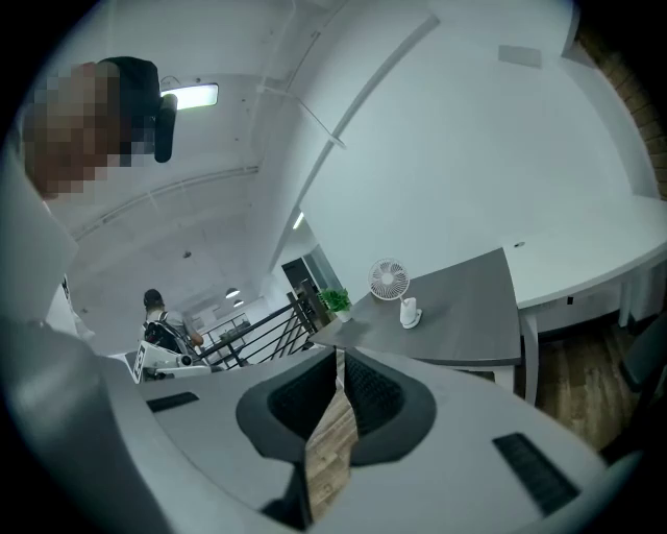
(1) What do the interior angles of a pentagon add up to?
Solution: The interior angles of a pentagon add up to 540 degrees.
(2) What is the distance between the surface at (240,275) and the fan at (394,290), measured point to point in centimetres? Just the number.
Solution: 654
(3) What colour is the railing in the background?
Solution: Black
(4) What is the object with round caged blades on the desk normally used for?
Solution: It is used to blow air and keep people cool.
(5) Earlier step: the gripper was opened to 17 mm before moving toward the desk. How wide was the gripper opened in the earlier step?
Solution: 17 mm
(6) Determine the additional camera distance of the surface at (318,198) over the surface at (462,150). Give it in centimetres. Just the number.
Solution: 105
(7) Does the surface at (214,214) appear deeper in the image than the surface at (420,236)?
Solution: Yep
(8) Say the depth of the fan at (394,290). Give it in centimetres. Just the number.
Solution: 52
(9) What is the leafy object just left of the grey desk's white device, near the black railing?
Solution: It is a small potted plant.
